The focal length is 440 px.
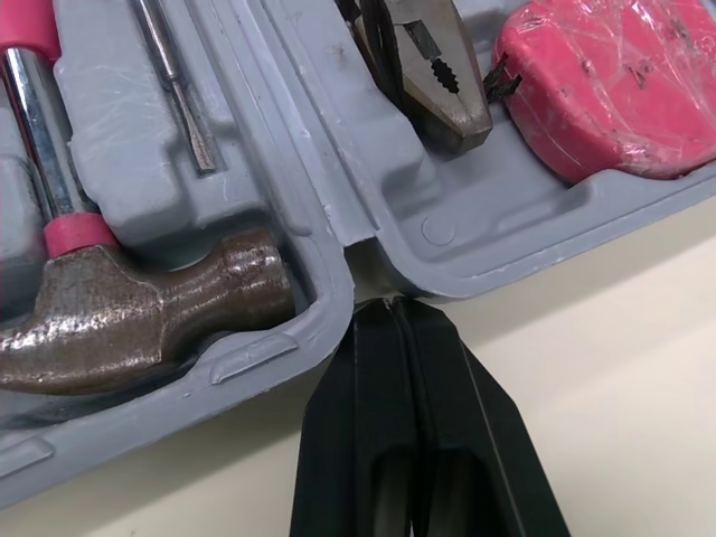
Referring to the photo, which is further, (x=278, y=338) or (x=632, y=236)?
(x=632, y=236)

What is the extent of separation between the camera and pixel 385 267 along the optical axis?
9.5 centimetres

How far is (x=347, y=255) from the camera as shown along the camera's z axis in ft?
0.33

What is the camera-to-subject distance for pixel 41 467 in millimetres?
72

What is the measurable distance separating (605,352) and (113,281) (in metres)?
0.11

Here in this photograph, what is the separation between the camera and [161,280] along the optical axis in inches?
3.37

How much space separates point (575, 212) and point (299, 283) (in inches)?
2.53

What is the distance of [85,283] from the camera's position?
0.272 ft

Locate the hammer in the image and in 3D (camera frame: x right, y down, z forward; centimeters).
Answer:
(144,313), at (-4.1, 0.7, 8.3)

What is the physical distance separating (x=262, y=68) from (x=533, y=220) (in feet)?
0.24

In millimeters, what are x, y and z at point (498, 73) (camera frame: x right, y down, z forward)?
(36, -53, 114)

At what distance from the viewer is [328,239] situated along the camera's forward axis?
0.290 feet

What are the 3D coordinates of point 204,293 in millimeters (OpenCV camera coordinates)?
(-31, 4, 85)

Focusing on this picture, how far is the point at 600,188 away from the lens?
10.1 cm

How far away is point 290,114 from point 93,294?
0.06 meters

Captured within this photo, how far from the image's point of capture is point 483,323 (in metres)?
0.10

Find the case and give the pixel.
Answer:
(449,242)

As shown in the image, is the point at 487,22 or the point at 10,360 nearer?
the point at 10,360

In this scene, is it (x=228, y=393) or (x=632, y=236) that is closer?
(x=228, y=393)
